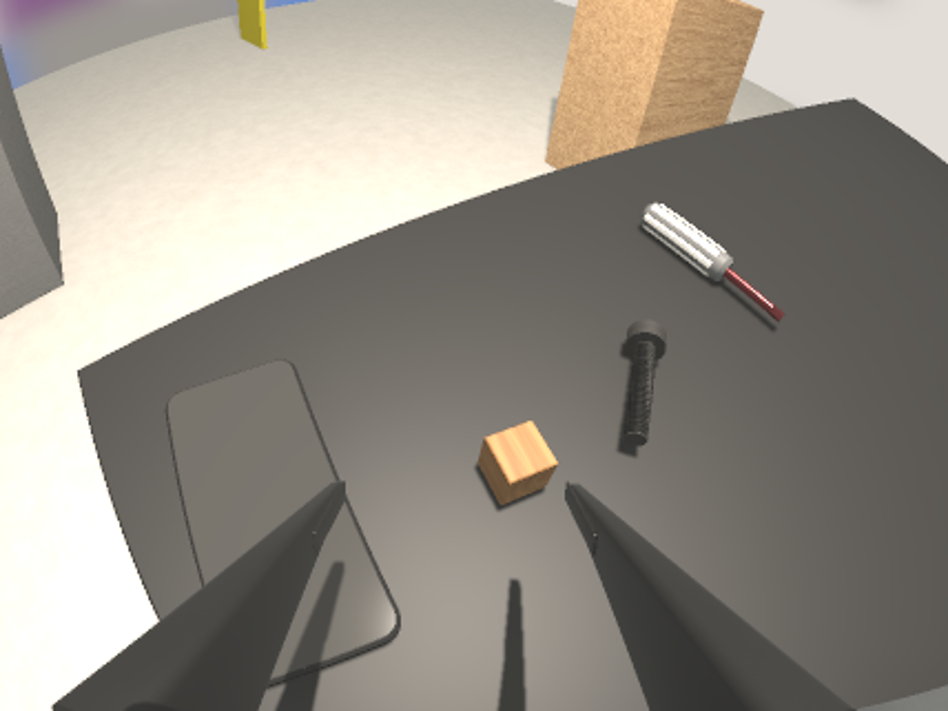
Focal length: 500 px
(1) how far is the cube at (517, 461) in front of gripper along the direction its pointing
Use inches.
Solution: 2.2 in
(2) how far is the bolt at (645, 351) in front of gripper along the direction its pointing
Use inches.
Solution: 4.6 in
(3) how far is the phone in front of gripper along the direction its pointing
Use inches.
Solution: 2.1 in
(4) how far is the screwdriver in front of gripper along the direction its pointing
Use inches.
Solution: 7.6 in
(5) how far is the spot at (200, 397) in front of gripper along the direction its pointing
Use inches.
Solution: 3.1 in
